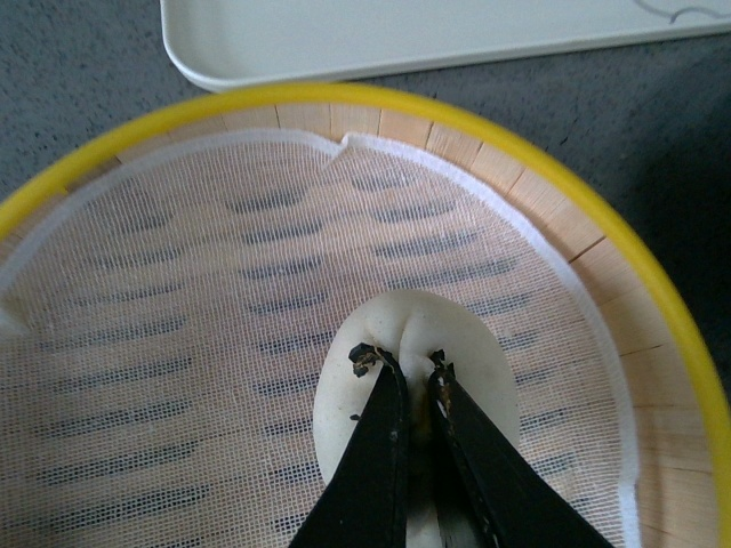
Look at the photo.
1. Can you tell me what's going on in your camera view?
Two dark gripper fingers are at a smooth, pale bun in a cloth-lined round basket, with part of a white tray on the speckled grey surface behind it.
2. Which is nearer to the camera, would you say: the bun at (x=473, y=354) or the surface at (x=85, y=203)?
The bun at (x=473, y=354) is closer.
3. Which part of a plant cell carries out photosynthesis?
The chloroplast
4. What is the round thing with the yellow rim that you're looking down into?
It's a steamer basket with a mesh cloth liner inside.
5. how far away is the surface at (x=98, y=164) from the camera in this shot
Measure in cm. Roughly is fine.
Roughly 14 centimeters.
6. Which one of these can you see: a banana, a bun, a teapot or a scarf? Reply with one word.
Bun
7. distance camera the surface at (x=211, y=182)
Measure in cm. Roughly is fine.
About 16 centimeters from the camera.
